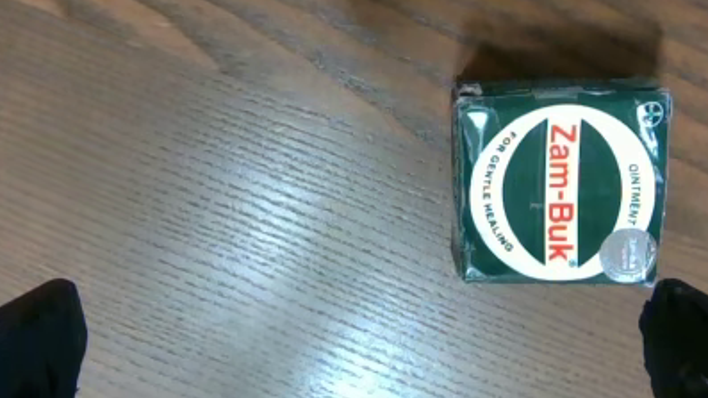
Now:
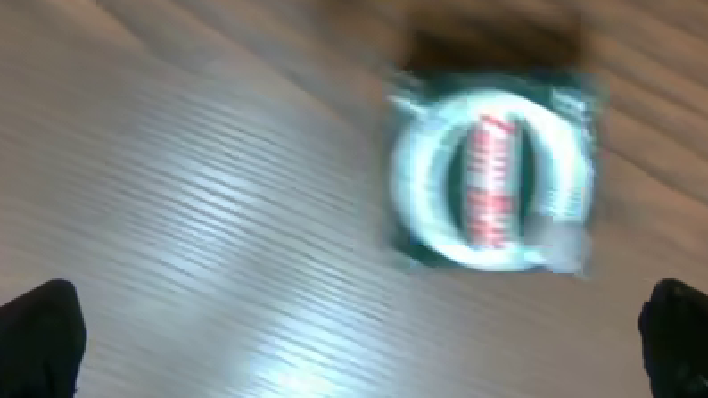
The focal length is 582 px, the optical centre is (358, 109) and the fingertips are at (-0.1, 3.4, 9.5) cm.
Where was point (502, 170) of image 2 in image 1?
[560, 177]
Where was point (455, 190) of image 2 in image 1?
[515, 199]
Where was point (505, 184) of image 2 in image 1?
[564, 192]
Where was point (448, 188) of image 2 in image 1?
[507, 197]
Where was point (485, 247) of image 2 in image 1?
[547, 256]
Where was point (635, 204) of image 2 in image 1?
out of view
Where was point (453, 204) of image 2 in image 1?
[513, 213]
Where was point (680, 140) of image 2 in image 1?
out of view
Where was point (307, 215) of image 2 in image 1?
[368, 225]
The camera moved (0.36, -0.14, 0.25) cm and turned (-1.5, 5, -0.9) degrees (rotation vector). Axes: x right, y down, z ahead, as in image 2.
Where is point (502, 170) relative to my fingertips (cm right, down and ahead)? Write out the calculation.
In image 1: (560, 177)
Lens distortion: small
Without the rotation = (560, 177) rotated by (1.5, -5, 0.9) degrees = (503, 163)
Parallax in y = 163 − 170 = -7 px, too small to triangulate
Estimated depth ≈ 17.9 cm
Right of the camera = (x − centre x) × depth ÷ focal length = (502 − 358) × 17.9 ÷ 582 = 4.4 cm
Down from the camera = (y − centre y) × depth ÷ focal length = (170 − 109) × 17.9 ÷ 582 = 1.9 cm
From the fingertips = (right, down, depth) − fingertips = (4.4, 1.9, 17.9) − (-0.1, 3.4, 9.5) = (4.5, -1.5, 8.4) cm
Would the fingertips close on that exact spot? no
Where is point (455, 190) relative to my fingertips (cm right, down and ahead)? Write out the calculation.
In image 1: (515, 199)
Lens distortion: small
Without the rotation = (515, 199) rotated by (1.5, -5, 0.9) degrees = (460, 184)
Parallax in y = 184 − 190 = -6 px, too small to triangulate
Estimated depth ≈ 18.0 cm
Right of the camera = (x − centre x) × depth ÷ focal length = (455 − 358) × 18.0 ÷ 582 = 3.0 cm
Down from the camera = (y − centre y) × depth ÷ focal length = (190 − 109) × 18.0 ÷ 582 = 2.5 cm
From the fingertips = (right, down, depth) − fingertips = (3.0, 2.5, 18.0) − (-0.1, 3.4, 9.5) = (3.1, -0.9, 8.5) cm
Would the fingertips close on that exact spot? no
